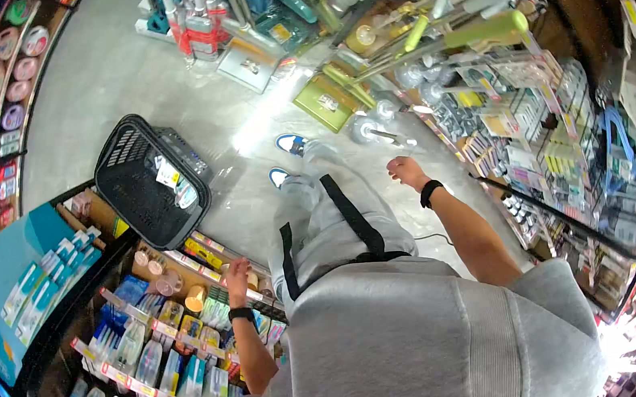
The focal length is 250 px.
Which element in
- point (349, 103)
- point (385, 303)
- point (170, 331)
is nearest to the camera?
point (385, 303)

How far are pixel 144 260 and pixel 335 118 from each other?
3.808ft

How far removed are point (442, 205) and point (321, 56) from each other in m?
1.047

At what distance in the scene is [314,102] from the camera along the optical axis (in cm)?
117.9

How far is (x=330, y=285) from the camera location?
313mm

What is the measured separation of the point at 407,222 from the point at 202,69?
144.3 cm

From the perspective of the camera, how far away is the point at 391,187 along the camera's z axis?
55.31 inches

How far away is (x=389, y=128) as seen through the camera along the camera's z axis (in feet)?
4.145

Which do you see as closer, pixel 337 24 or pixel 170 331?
pixel 170 331

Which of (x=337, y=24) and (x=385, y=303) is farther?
(x=337, y=24)

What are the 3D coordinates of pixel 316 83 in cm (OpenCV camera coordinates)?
(-1.4, -56.2, 112.1)

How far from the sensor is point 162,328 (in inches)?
26.13

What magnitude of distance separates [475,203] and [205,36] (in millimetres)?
2010

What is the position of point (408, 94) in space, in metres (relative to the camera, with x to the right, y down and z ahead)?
(0.447, -0.522, 1.104)

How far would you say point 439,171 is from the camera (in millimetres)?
1443

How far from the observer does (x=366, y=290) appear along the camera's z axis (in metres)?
0.266

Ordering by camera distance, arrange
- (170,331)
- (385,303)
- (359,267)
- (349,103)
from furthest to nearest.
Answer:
(349,103) → (170,331) → (359,267) → (385,303)

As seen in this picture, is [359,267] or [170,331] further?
[170,331]

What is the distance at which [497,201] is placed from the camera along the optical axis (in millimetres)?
1522

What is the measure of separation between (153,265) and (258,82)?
0.989 metres

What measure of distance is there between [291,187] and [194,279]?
0.641 meters

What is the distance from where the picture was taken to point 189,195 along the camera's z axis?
45.05 inches

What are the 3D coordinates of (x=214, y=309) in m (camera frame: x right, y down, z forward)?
(-0.474, 0.496, 0.972)
